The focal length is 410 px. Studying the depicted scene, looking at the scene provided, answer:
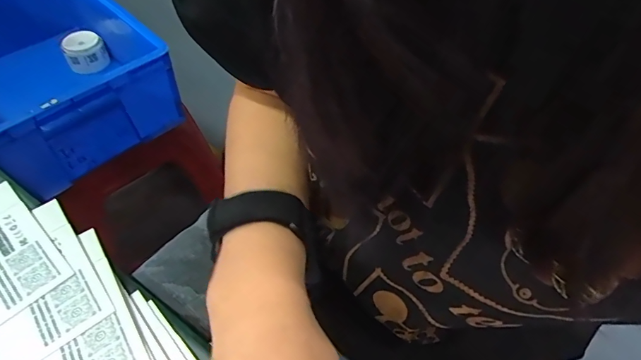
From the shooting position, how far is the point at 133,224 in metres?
1.230

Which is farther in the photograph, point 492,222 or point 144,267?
point 144,267

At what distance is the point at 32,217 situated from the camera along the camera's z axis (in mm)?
270

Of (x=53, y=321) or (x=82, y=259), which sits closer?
(x=53, y=321)

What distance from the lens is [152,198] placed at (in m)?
1.213

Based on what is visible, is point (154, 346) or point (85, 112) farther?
point (85, 112)

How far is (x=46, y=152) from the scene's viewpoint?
1.893ft

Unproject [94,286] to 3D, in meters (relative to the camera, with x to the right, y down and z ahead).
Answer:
(-0.130, 0.061, 0.236)

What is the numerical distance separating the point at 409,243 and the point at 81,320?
18.1 centimetres

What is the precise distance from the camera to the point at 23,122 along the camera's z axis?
0.521 m

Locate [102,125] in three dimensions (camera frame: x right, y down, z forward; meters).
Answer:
(-0.317, -0.079, 0.598)

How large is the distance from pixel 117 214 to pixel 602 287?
1213 millimetres

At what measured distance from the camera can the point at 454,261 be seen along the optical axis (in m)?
0.194

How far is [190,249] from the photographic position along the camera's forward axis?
1.353 feet

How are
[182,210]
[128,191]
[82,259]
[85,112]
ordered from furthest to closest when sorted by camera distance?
[182,210] > [128,191] > [85,112] > [82,259]

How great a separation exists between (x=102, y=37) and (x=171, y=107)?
264 mm

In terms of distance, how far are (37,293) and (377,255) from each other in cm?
19.3

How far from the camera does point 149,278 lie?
399mm

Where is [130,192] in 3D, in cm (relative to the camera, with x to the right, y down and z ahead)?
(-52.0, 3.4, 112.6)

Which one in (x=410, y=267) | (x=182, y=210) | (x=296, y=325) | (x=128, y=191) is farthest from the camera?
(x=182, y=210)

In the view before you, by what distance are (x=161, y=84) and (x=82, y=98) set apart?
0.118 m

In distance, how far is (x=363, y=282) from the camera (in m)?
0.246

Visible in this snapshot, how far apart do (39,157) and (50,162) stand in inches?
0.81
